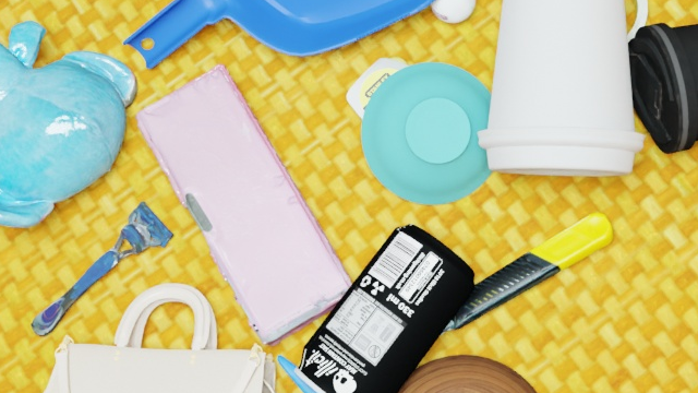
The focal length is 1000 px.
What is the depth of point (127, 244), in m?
0.841
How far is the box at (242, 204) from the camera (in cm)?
84.4
